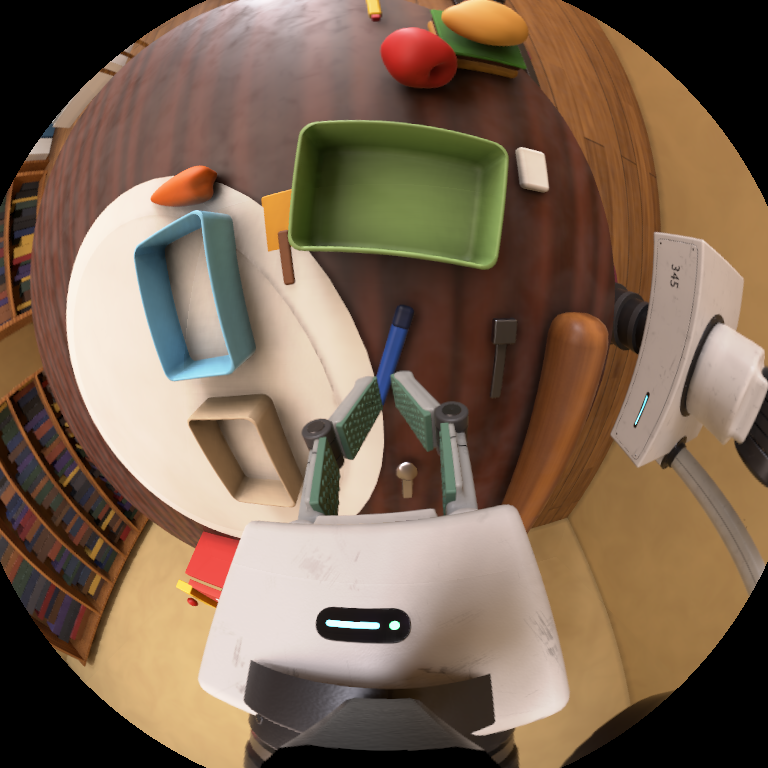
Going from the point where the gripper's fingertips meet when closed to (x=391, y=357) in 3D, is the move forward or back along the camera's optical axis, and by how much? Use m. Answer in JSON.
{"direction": "forward", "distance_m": 0.047}

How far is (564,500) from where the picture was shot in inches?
60.75

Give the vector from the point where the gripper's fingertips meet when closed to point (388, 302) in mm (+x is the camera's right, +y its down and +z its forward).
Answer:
(2, -73, 35)

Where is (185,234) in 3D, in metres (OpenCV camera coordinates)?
(-0.176, -0.133, 0.150)

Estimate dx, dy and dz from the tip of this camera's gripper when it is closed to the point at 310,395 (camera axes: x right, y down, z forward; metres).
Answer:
(-0.069, 0.002, 0.070)

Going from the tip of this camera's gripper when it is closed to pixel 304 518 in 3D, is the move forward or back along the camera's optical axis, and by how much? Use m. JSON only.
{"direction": "back", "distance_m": 0.076}

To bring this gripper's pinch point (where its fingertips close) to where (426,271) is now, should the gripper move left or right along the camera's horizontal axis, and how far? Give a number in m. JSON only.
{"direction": "right", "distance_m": 0.031}

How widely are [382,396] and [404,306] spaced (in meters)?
0.08

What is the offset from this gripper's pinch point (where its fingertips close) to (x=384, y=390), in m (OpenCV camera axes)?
(-0.001, -0.003, 0.062)

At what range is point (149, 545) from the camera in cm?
152.0

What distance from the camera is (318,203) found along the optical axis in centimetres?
15.2

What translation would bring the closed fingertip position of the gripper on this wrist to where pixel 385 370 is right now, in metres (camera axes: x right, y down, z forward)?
(0.000, -0.020, 0.053)

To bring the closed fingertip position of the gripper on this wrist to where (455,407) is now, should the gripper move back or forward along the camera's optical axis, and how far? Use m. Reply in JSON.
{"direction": "back", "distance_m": 0.044}

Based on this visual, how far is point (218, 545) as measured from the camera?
15.44 inches

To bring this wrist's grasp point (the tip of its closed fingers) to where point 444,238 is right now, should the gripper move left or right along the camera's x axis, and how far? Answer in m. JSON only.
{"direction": "right", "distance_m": 0.043}

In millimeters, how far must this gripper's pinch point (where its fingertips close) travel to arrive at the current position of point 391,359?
56

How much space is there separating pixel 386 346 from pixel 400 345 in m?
0.01

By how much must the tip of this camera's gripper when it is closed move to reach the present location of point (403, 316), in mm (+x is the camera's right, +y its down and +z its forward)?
(13, -60, 30)

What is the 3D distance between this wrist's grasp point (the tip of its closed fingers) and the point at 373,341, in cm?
6.8
